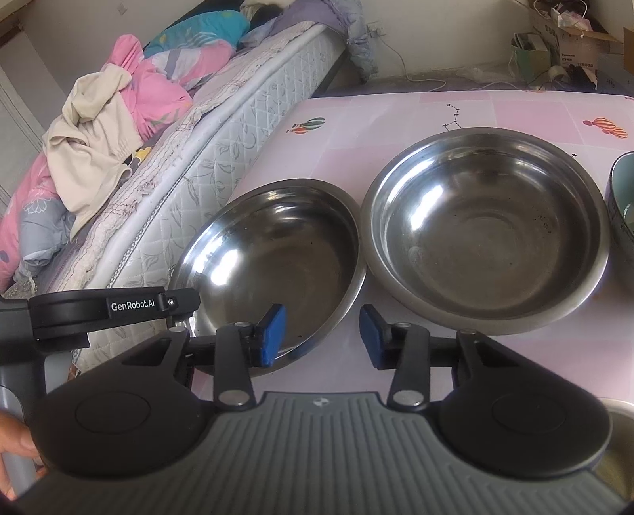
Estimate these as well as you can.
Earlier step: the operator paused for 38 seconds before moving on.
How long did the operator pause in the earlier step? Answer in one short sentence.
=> The operator paused for 38 seconds.
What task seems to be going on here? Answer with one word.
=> Stacking
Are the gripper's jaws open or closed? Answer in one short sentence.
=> The gripper is open.
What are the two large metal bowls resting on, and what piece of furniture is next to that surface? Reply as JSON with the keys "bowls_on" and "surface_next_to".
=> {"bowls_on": "pink table", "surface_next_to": "bed"}
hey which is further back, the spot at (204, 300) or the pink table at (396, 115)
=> The pink table at (396, 115).
